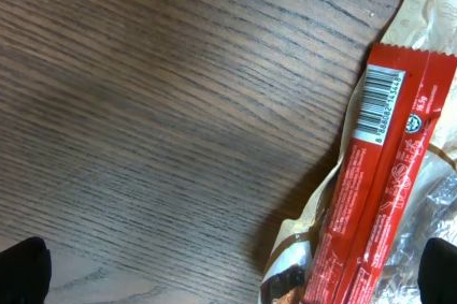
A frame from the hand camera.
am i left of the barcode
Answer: Yes.
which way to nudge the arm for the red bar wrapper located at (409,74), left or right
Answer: right
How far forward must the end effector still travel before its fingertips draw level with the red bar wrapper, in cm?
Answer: 7
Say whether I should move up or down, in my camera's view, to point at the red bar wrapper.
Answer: up
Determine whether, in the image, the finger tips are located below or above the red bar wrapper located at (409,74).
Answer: Below.
